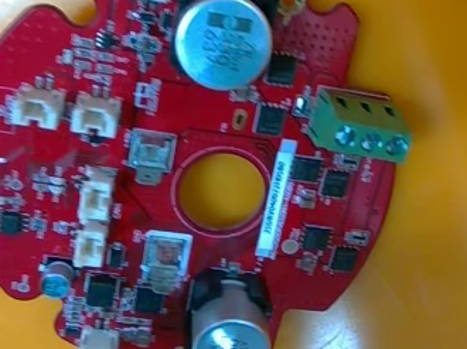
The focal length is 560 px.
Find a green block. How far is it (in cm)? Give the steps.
Pixel: (358, 123)
Edge pixels: (310, 117), (410, 133)
Size in pixels = sqrt((410 - 310)^2 + (133 - 117)^2) = 101 px
Physical size ≈ 1.9 cm
Depth = focal length * physical size / size in pixels = 560 * 1.9 / 101 = 10.5 cm
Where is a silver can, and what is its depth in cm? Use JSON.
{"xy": [234, 342], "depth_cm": 11.2}
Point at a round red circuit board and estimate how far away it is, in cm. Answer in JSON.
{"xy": [132, 154], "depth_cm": 11.2}
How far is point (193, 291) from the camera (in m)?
0.12
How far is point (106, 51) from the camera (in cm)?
10.5
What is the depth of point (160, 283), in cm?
12.1
